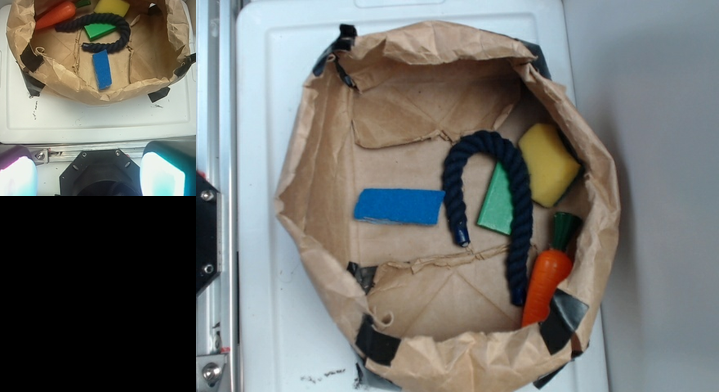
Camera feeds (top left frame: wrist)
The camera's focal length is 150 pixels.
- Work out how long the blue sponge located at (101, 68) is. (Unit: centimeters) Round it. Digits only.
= 7
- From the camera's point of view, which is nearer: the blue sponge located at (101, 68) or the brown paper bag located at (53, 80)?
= brown paper bag
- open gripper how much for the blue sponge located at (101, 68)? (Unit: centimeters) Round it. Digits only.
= 3
